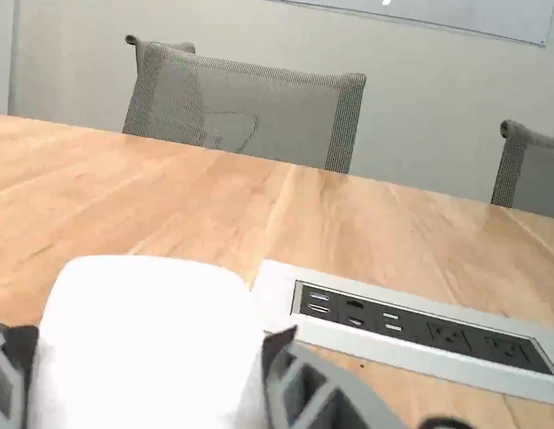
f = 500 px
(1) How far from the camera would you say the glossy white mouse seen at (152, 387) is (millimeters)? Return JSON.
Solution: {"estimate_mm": 99}
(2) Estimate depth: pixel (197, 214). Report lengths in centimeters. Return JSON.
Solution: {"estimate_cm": 52.6}
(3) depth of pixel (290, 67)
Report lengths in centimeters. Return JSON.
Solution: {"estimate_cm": 258.9}
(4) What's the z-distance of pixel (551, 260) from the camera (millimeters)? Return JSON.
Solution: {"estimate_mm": 638}
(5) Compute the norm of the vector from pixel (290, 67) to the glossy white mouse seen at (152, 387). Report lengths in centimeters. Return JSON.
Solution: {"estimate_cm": 261.3}
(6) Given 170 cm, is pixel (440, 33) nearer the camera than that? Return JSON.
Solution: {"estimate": false}
